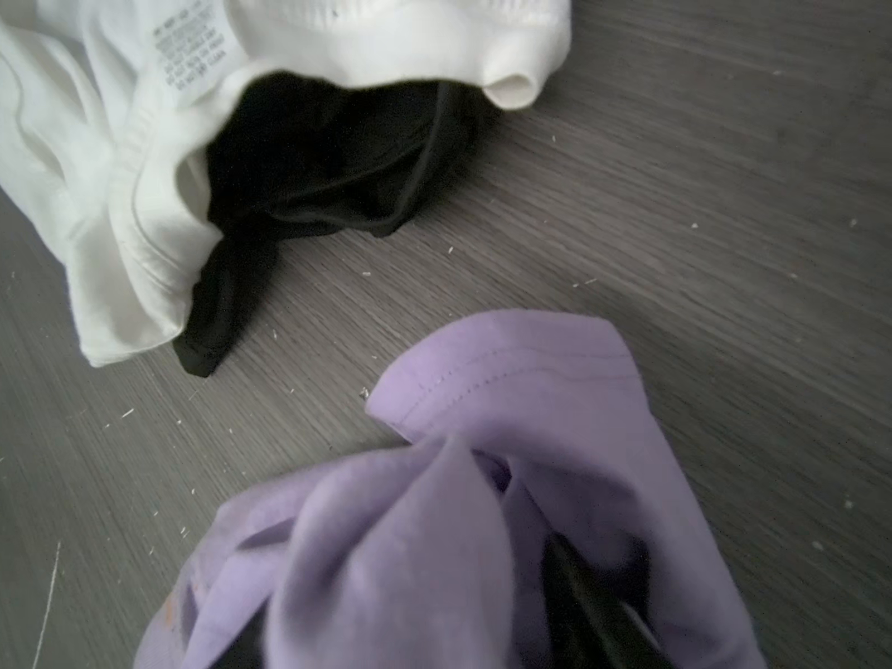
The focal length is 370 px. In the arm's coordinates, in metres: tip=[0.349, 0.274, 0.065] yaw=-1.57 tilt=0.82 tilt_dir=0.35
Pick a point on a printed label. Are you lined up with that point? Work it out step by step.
Printed label: at (191, 54)
Spot straight below the gripper: (483, 522)
Gap right in the image ≈ -0.059 m
Gap up in the image ≈ 0.126 m
Image right, in the arm's axes = (cos(yaw), sin(yaw)) = (cos(-1.57), sin(-1.57)) = (0.001, -1.000)
Image up, in the arm's axes = (-sin(yaw), cos(yaw)) = (1.000, 0.001)
Move = gap right * image right + gap up * image up = -0.059 * (0.001, -1.000) + 0.126 * (1.000, 0.001) = (0.126, 0.059) m
New position = tip + move = (0.349, 0.274) + (0.126, 0.059) = (0.475, 0.333) m
Length of the move = sqrt(0.126^2 + 0.059^2) = 0.139 m
Lined up (within 0.02 m)? 0.139 >= 0.02, so no
